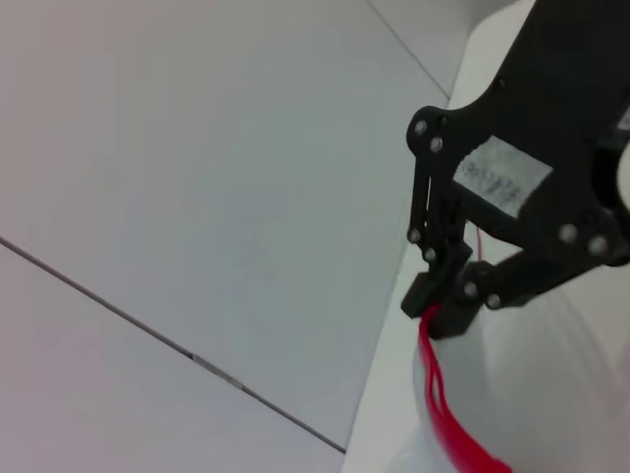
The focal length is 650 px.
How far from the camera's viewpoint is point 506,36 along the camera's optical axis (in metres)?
0.73

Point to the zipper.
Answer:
[455,423]

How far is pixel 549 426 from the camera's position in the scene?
422mm

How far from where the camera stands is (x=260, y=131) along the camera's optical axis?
20.70 inches

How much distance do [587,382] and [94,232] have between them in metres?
0.33

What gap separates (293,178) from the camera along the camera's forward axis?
21.37 inches

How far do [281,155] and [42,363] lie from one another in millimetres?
249

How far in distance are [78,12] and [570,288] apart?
38.7 centimetres

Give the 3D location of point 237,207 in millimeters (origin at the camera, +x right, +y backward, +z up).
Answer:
(-59, -497, 23)

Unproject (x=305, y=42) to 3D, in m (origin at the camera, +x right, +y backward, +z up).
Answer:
(-0.009, -0.581, 0.172)

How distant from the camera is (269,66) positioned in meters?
0.55

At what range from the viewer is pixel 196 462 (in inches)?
17.14

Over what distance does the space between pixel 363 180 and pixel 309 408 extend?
215 mm

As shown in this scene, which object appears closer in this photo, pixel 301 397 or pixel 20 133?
pixel 20 133

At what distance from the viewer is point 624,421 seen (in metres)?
0.39

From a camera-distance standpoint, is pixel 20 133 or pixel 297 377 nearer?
pixel 20 133

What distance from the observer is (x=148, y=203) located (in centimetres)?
44.3
